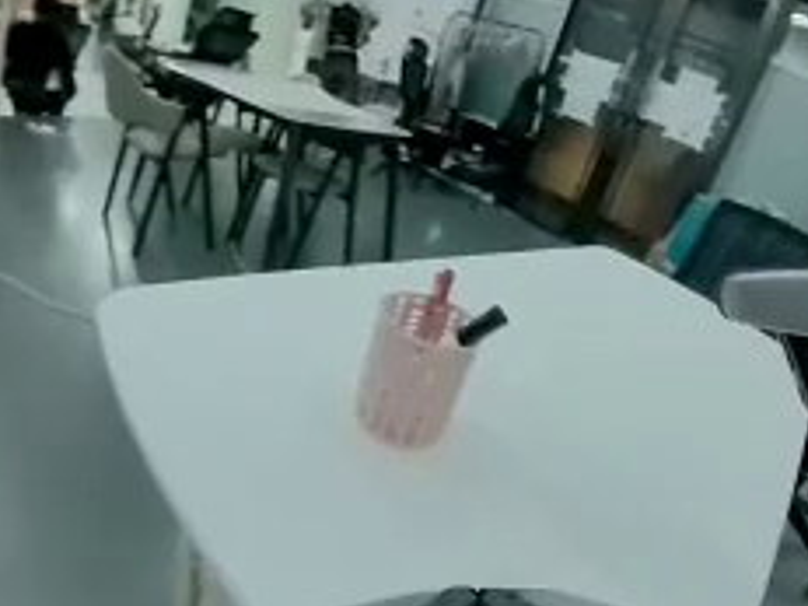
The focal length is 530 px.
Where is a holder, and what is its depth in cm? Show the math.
Location: (407, 376)
Opposite edges: (369, 359), (460, 383)
Span in pixels = √((460 − 369)² + (383 − 359)²) = 94 px
Actual span ≈ 7.4 cm
Distance = focal length × actual span / span in pixels = 530 × 7.4 / 94 = 41.7 cm
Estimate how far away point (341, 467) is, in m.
0.378
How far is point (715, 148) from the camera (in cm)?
366.1
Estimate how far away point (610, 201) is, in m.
4.168
